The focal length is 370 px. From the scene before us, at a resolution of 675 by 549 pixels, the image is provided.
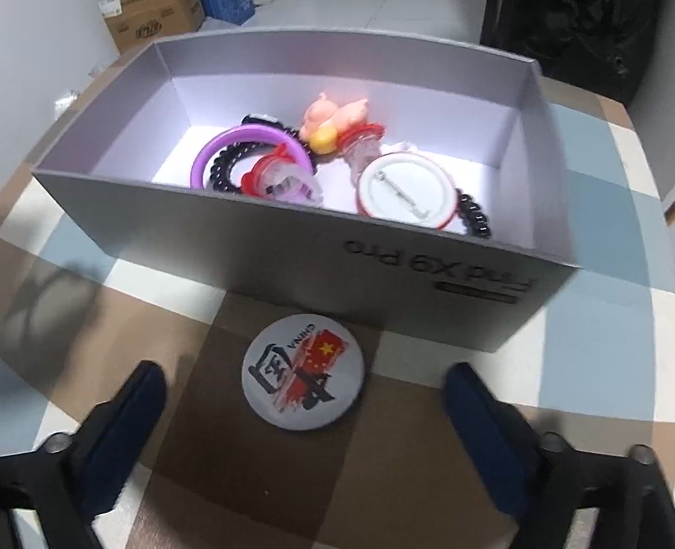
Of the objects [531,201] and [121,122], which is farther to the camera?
[121,122]

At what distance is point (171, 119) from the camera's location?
173 mm

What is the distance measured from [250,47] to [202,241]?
3.86 inches

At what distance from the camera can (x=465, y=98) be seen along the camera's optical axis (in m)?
0.137

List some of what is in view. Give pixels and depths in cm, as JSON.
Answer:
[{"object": "grey box", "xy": [416, 266], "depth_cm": 8.7}]

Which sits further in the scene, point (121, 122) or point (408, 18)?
point (408, 18)

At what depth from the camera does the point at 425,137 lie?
161 mm

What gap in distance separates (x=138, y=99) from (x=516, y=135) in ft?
0.578

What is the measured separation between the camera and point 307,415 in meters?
0.111

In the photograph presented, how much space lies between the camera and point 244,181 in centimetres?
13.4

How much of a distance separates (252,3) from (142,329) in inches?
56.71

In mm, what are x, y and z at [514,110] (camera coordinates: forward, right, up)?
(132, 77, 69)

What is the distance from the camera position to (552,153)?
0.091m

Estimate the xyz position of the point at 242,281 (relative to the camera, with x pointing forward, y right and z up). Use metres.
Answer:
(0.128, -0.034, -0.003)

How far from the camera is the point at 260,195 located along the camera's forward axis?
0.136m

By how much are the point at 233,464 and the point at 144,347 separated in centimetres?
6.0

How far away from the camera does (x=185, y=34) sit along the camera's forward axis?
32.14 inches
